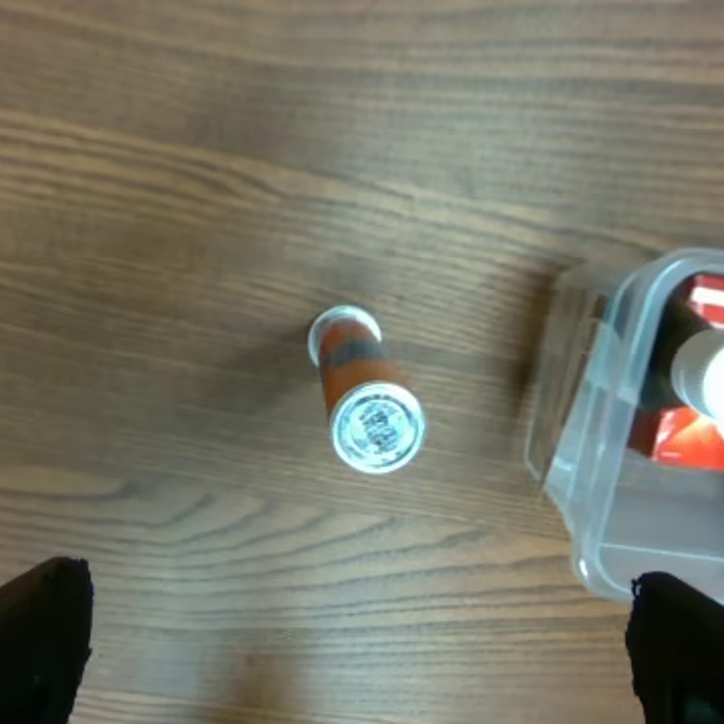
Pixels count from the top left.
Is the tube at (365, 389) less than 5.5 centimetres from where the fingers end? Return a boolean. false
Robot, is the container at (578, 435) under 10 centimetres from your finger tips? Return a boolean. false
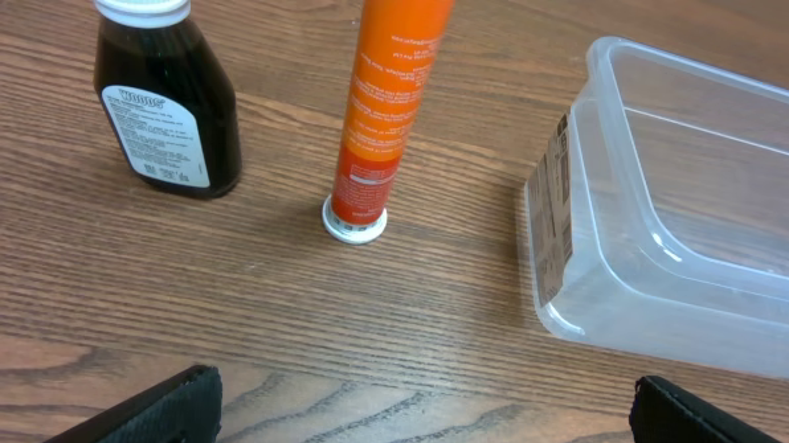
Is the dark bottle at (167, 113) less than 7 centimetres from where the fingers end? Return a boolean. false
